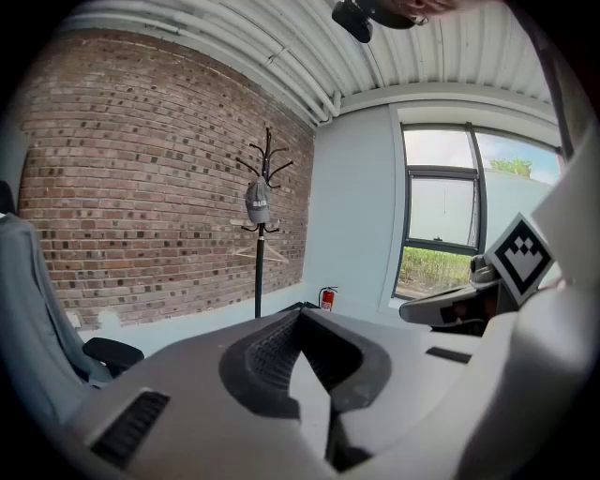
the spot at pixel (187,149) camera distance = 2.4 feet
closer one (the cap at (256,200), the spot at pixel (228,288)) = The cap at (256,200)
Euclidean the spot at pixel (228,288)–the spot at pixel (361,286) = 4.6 feet
